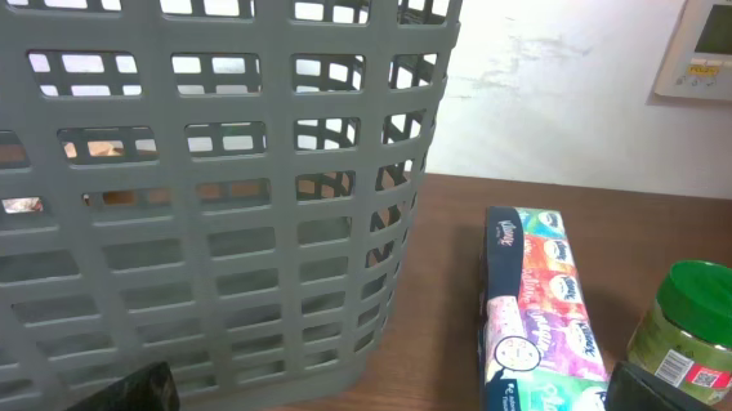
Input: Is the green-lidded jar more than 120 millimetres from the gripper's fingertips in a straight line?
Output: Yes.
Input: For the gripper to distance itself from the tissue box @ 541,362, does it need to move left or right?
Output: Left.
